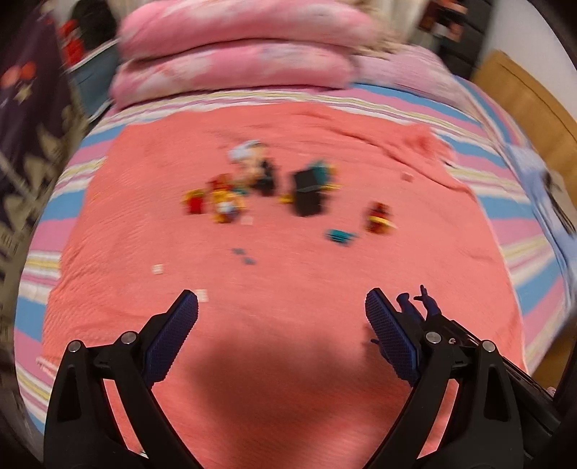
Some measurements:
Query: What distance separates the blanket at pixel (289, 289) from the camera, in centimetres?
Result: 25.8 centimetres
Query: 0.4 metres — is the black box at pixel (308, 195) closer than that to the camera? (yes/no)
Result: yes
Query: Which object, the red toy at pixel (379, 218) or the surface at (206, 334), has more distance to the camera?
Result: the red toy at pixel (379, 218)
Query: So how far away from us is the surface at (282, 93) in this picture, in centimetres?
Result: 49.8 centimetres
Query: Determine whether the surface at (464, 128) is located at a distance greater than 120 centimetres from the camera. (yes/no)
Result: no
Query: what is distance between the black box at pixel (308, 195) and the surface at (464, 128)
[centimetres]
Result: 78.0 centimetres
